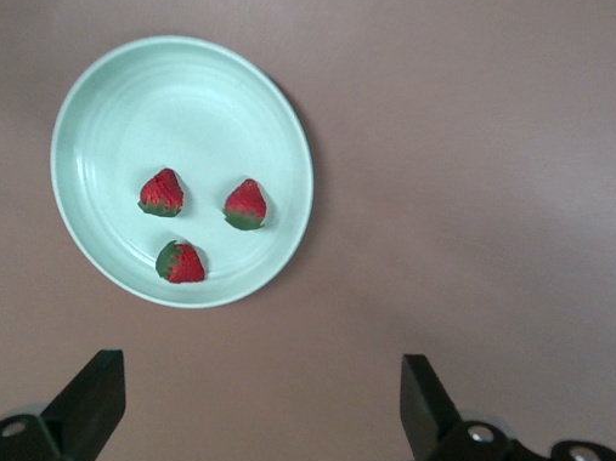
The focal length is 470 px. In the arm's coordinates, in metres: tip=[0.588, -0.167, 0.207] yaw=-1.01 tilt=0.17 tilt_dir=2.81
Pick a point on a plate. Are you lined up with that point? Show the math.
Plate: at (169, 101)
Going straight down, the gripper lands at: (315, 232)
Gap right in the image ≈ -0.107 m
Gap up in the image ≈ 0.102 m
Image right, in the arm's axes = (cos(yaw), sin(yaw)) = (cos(-1.01), sin(-1.01)) = (0.532, -0.847)
Image up, in the arm's axes = (-sin(yaw), cos(yaw)) = (0.847, 0.532)
Move = gap right × image right + gap up × image up = -0.107 × (0.532, -0.847) + 0.102 × (0.847, 0.532) = (0.029, 0.145) m
Target = tip + move = (0.588, -0.167) + (0.029, 0.145) = (0.617, -0.022) m
Length of the move = √(0.029² + 0.145²) = 0.148 m
Lined up (within 0.02 m)? 0.148 ≥ 0.02, so no
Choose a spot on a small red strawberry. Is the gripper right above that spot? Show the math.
Small red strawberry: at (180, 265)
Going straight down, the gripper lands at: (315, 232)
Gap right in the image ≈ -0.099 m
Gap up in the image ≈ -0.020 m
Image right, in the arm's axes = (cos(yaw), sin(yaw)) = (cos(-1.01), sin(-1.01)) = (0.532, -0.847)
Image up, in the arm's axes = (-sin(yaw), cos(yaw)) = (0.847, 0.532)
Move = gap right × image right + gap up × image up = -0.099 × (0.532, -0.847) + (-0.020) × (0.847, 0.532) = (-0.070, 0.073) m
Target = tip + move = (0.588, -0.167) + (-0.070, 0.073) = (0.518, -0.094) m
Length of the move = √((-0.070)² + 0.073²) = 0.101 m
Lined up (within 0.02 m)? 0.101 ≥ 0.02, so no
